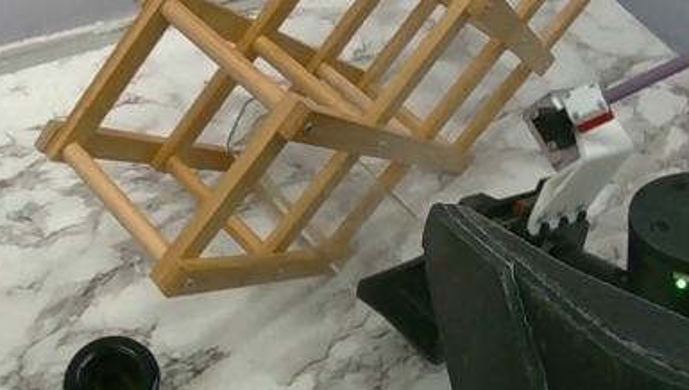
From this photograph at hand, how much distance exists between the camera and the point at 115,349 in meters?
0.239

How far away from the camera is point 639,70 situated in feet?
2.632

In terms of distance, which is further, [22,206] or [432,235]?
[22,206]

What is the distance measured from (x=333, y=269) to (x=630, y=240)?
0.920ft

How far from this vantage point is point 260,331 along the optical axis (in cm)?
56.8

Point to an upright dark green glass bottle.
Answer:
[111, 389]

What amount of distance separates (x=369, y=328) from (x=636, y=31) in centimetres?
46.5

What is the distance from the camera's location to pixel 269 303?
583 mm

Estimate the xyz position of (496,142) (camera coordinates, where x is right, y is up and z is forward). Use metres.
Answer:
(0.133, 0.049, 0.715)

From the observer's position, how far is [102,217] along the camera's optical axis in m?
0.599

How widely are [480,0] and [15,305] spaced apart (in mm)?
382

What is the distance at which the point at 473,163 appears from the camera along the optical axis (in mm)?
695

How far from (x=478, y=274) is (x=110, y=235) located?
508mm

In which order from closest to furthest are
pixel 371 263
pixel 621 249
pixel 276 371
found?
pixel 276 371, pixel 371 263, pixel 621 249

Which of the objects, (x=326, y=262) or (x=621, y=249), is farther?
(x=621, y=249)

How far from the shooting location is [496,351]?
4.67 inches

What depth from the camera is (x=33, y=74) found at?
67.1 cm

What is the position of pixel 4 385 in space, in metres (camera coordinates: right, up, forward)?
(-0.231, -0.130, 0.511)
